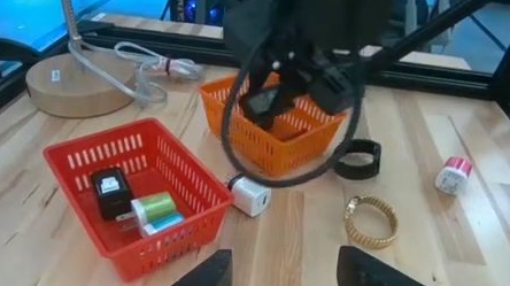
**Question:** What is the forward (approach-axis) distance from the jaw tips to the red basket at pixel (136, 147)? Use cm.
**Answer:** Still 28.8 centimetres.

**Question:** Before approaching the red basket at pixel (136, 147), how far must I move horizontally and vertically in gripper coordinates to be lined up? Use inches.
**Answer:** You'd move 5.4 inches left and 1.1 inches down.

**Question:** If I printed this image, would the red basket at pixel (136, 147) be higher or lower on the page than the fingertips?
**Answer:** The red basket at pixel (136, 147) is higher in the image.

